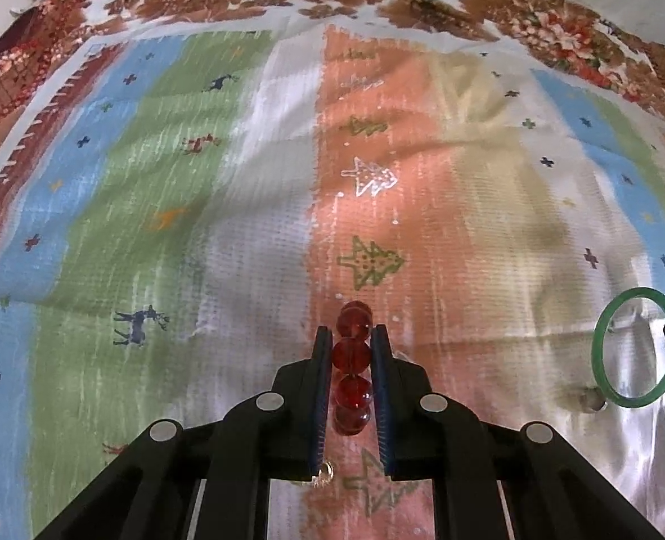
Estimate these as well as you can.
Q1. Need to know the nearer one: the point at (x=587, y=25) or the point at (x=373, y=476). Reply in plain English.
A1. When the point at (x=587, y=25) and the point at (x=373, y=476) are compared by distance to the camera, the closer is the point at (x=373, y=476).

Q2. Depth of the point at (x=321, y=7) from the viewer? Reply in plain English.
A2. The photo places the point at (x=321, y=7) at a depth of 43.3 cm.

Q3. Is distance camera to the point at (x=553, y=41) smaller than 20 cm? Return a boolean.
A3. False

